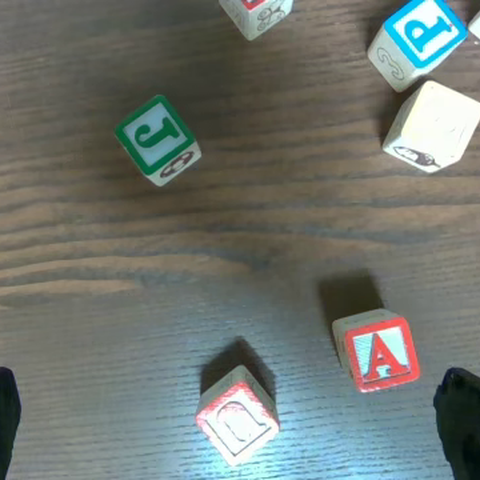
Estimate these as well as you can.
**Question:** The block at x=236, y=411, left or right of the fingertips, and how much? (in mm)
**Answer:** 7 millimeters to the right.

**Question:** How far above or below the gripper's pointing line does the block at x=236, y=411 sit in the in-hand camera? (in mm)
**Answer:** 86 millimeters down.

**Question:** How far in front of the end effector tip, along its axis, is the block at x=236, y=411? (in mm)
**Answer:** 74 millimeters.

